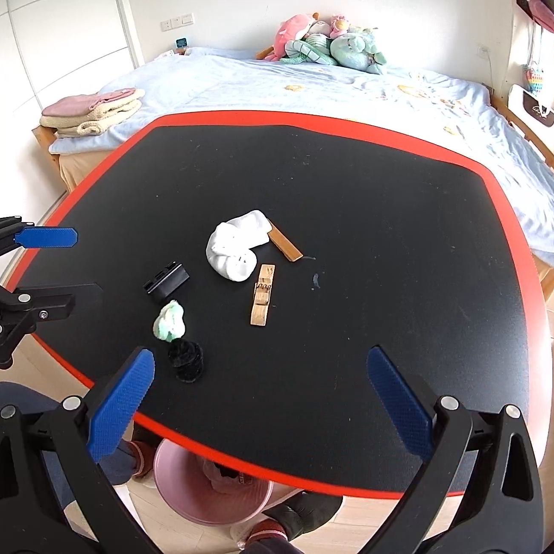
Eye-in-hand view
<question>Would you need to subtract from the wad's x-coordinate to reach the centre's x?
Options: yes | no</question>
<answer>no</answer>
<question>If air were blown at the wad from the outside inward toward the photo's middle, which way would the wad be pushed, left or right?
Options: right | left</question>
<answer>right</answer>
